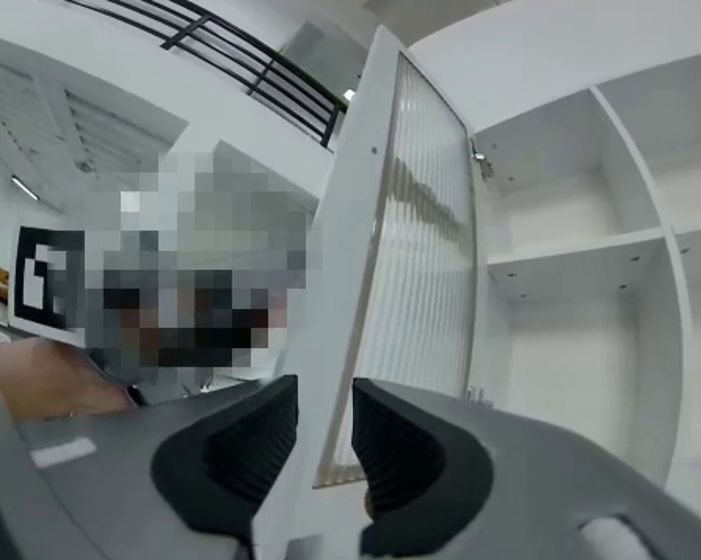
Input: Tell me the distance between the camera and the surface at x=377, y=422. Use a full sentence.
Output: The camera is separated from the surface at x=377, y=422 by 3.6 inches.
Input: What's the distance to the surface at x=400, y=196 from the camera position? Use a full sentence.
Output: Relative to the camera, the surface at x=400, y=196 sits at a depth of 8.9 inches.
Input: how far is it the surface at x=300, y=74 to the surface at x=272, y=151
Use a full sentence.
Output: The direct distance between the surface at x=300, y=74 and the surface at x=272, y=151 works out to 45.5 inches.
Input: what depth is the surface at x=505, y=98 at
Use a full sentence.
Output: As far as I can tell, the surface at x=505, y=98 is 25.5 inches from the camera.
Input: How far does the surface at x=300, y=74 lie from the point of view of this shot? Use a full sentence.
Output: The z-distance from the camera to the surface at x=300, y=74 is 68.0 inches.
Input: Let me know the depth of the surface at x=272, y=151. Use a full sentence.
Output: From the lens, the surface at x=272, y=151 is about 52.6 inches away.
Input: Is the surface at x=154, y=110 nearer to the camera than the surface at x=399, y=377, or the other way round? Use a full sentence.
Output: In this photo, of the surface at x=399, y=377 and the surface at x=154, y=110, the one closer to the camera is the surface at x=399, y=377.
